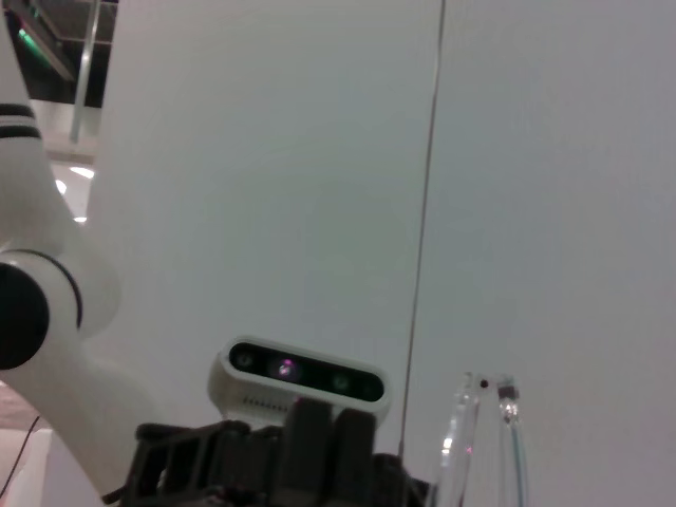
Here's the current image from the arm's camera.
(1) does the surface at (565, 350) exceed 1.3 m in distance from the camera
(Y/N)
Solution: N
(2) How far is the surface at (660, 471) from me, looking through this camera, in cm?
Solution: 79.2
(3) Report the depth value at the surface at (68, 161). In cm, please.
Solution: 378.2
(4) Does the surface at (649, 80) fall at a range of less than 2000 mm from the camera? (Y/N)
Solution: Y
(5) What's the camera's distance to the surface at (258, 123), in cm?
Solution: 81.5
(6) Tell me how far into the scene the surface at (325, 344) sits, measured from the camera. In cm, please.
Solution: 78.8
